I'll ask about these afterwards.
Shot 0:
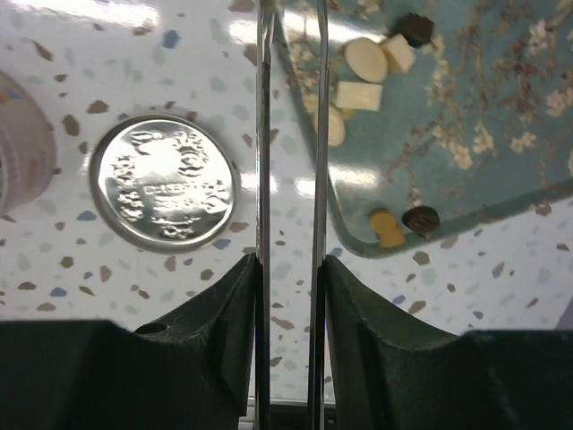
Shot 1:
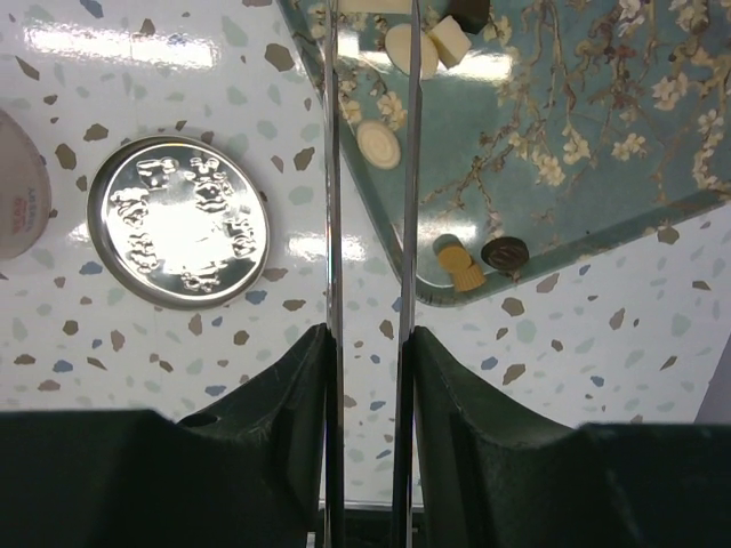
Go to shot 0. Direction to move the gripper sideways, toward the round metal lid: left.
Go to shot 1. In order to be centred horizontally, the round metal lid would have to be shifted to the right.
